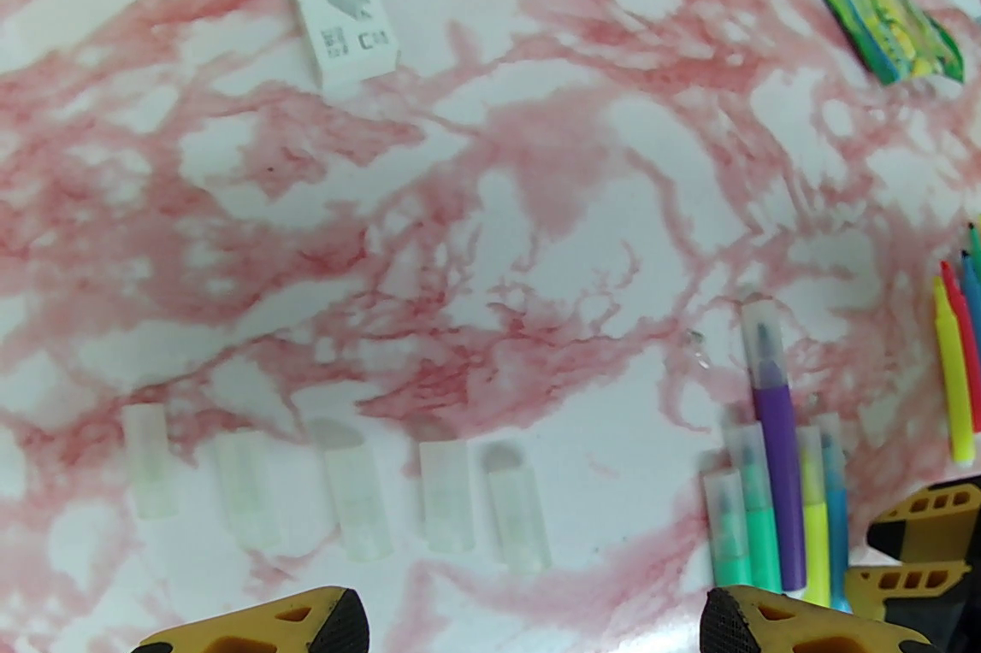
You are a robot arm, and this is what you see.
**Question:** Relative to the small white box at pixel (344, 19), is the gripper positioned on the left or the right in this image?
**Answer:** Right

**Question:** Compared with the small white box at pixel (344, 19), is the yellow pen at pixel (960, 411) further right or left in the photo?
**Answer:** Right

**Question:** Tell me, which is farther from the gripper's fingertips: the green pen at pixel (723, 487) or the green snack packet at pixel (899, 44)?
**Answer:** The green snack packet

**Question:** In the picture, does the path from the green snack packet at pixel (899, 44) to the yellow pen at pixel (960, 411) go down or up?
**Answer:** Down

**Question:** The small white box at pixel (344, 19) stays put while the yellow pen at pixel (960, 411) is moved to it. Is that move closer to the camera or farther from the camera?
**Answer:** Closer

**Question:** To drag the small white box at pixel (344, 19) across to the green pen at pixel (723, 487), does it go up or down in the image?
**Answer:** Down

